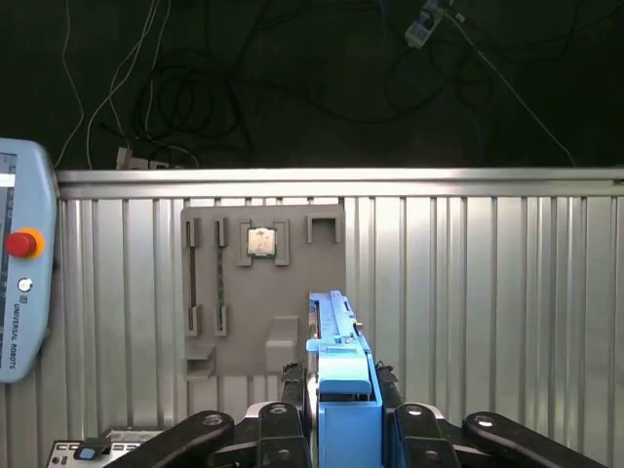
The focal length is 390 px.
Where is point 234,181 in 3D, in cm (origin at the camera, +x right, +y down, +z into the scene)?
(-10.0, -7.3, 49.6)

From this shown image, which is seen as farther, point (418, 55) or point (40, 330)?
point (418, 55)

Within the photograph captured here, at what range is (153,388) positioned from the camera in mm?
500

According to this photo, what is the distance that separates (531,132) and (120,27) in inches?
57.45

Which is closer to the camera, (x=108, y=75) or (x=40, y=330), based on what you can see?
(x=40, y=330)

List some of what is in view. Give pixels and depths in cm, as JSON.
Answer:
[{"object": "disk", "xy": [342, 335], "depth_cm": 16.4}, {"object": "grey fixture plate", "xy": [292, 283], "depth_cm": 48.9}, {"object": "ribbed metal table", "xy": [487, 292], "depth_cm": 50.0}, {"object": "teach pendant", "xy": [19, 277], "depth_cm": 45.7}, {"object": "processor chip", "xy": [260, 241], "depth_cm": 47.5}]

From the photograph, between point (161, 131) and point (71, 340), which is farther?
point (161, 131)

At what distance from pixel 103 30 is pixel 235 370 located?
4.431ft

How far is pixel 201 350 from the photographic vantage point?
471 millimetres

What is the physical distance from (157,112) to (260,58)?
0.40 meters

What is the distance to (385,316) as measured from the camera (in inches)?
19.66

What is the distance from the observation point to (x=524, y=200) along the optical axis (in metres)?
0.50

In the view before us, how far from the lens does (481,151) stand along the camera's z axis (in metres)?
1.32

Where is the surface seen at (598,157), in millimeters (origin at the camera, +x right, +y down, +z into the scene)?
(1000, -284, 1331)

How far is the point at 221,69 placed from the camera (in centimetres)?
129.5

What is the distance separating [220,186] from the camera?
0.49 metres

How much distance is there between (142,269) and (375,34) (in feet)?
3.80

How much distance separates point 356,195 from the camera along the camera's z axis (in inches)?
19.47
